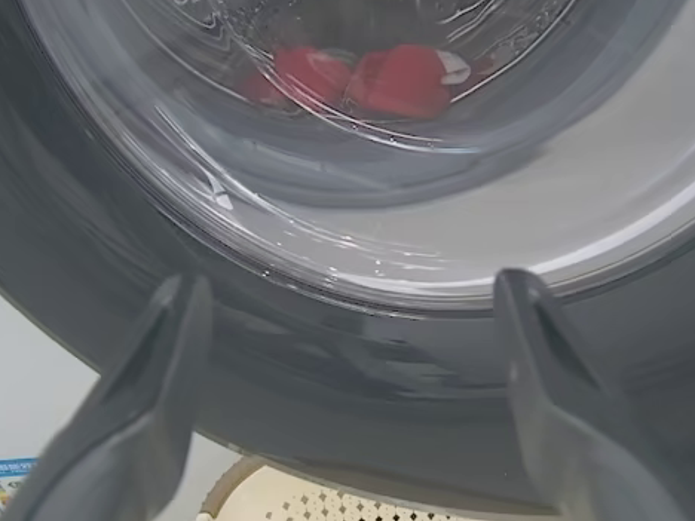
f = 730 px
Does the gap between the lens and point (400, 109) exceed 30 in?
Nope.
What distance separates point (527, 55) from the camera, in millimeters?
Approx. 355 mm.
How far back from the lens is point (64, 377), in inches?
Approx. 16.3 in.
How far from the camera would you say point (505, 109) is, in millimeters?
Approx. 353 mm.
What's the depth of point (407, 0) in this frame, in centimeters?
Approx. 35.1 cm.
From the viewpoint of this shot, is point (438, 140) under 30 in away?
Yep.
